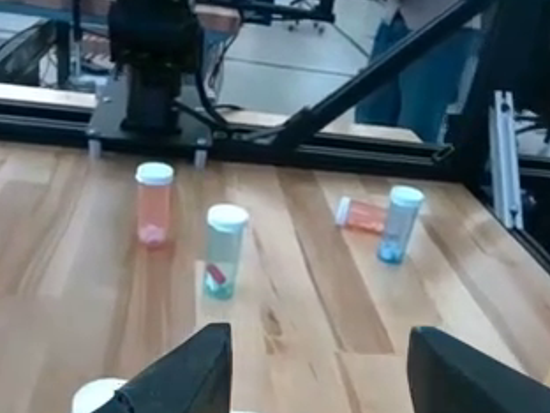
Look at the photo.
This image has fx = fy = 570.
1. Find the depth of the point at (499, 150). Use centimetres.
61.3cm
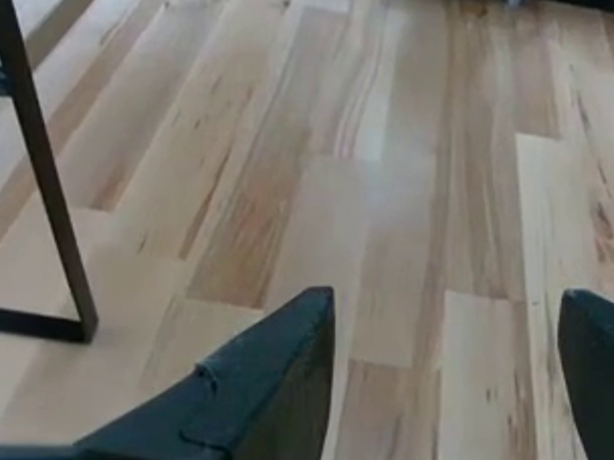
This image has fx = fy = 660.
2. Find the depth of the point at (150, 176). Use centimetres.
37.8cm
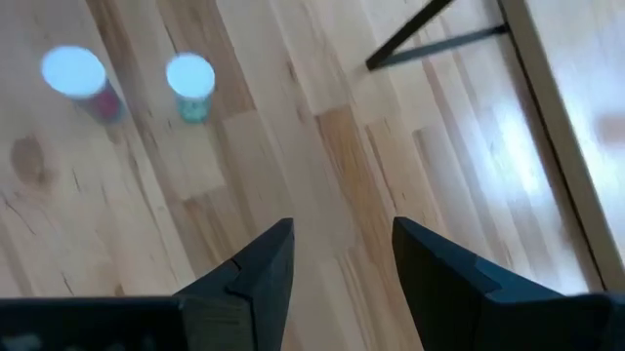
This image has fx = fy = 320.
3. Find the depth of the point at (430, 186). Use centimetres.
30.9cm
